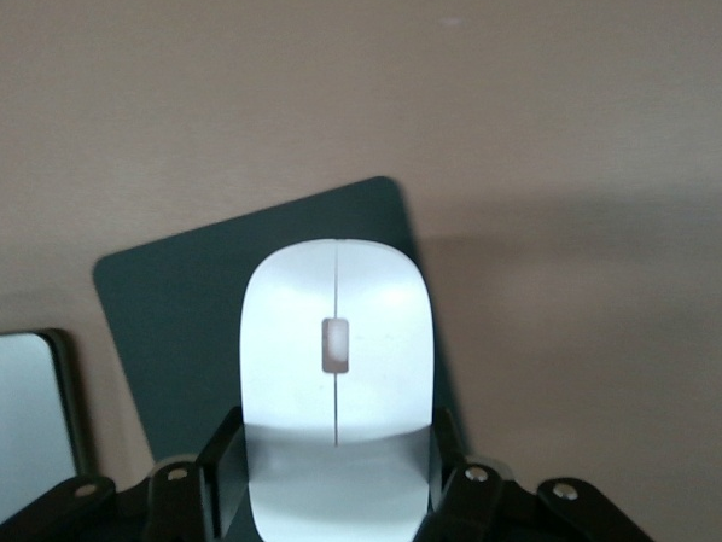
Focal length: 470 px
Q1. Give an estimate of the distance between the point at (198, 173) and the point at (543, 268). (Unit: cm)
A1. 17.1 cm

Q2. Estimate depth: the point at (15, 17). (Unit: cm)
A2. 22.7 cm

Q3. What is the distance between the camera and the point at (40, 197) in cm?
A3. 23.7 cm

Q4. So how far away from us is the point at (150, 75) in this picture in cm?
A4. 22.4 cm

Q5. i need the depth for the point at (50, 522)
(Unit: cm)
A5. 10.0 cm

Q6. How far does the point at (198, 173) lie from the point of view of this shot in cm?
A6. 22.8 cm

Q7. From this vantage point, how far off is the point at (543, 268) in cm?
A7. 21.7 cm

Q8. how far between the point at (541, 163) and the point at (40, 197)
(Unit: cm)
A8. 24.6 cm

